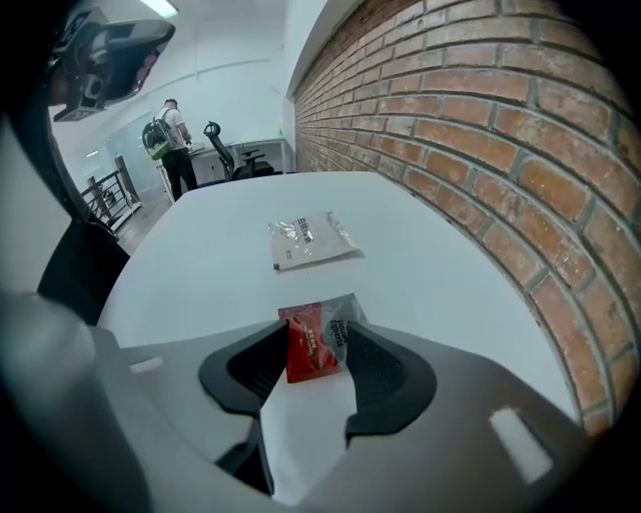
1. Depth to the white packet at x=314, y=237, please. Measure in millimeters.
187mm
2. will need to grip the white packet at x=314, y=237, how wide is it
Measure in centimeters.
9.7cm
